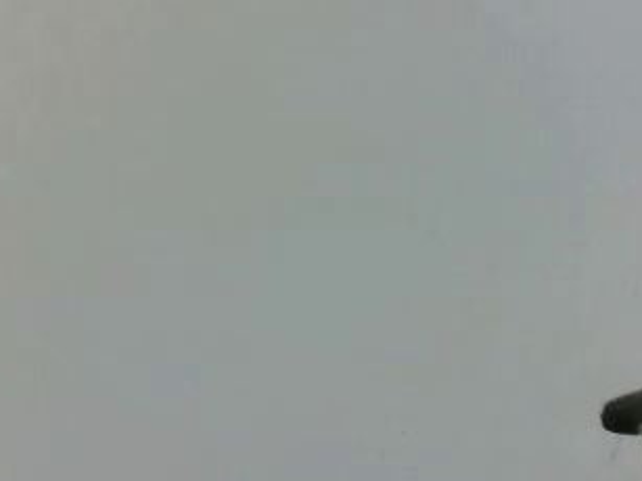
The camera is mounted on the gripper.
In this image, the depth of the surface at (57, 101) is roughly 555 millimetres.
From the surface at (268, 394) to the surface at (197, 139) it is 129 millimetres.
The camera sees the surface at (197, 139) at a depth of 574 millimetres.
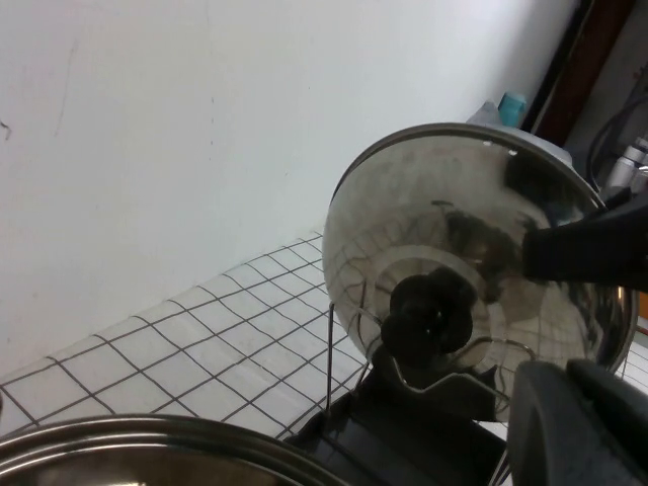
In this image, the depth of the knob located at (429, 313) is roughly 369 millimetres.
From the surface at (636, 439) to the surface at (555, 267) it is 245 millimetres.
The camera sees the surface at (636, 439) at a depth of 85 millimetres.
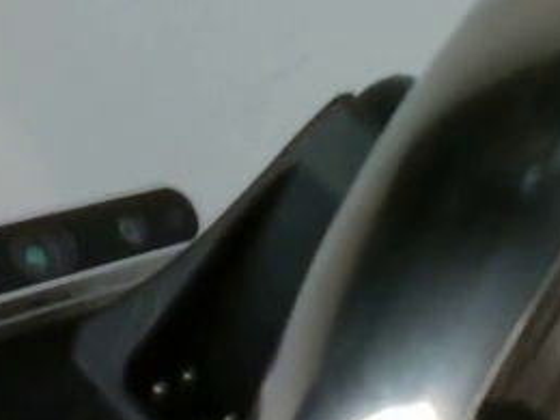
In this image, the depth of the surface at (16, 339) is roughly 292 millimetres.
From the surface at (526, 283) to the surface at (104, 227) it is 225 millimetres.
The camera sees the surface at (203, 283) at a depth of 206 millimetres.
